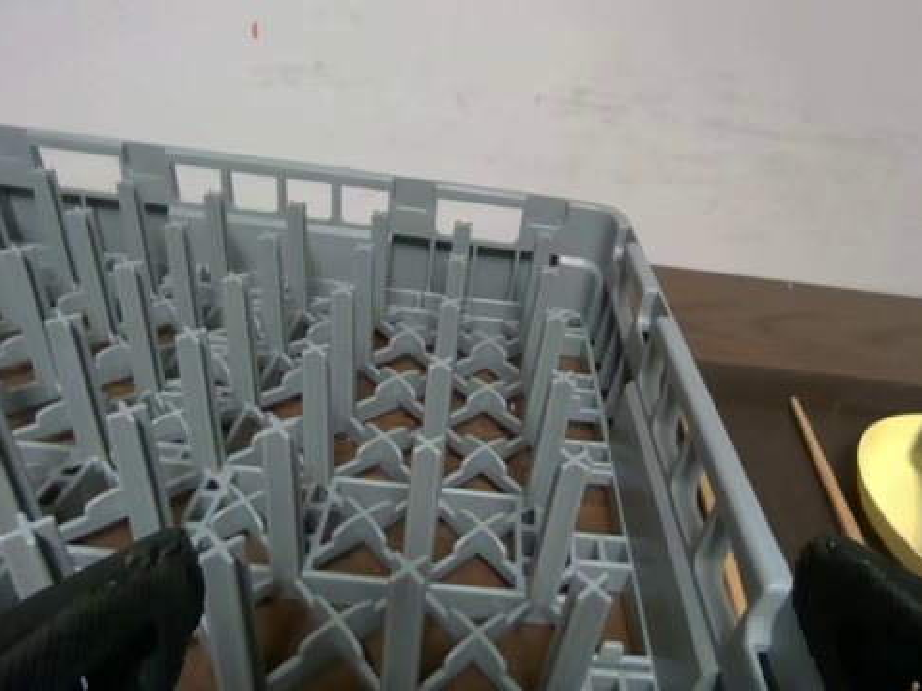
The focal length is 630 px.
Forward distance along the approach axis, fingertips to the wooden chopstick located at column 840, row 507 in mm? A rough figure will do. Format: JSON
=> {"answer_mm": 200}
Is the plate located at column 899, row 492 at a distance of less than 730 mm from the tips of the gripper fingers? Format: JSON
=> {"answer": true}
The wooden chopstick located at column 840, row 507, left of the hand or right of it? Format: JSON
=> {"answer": "right"}
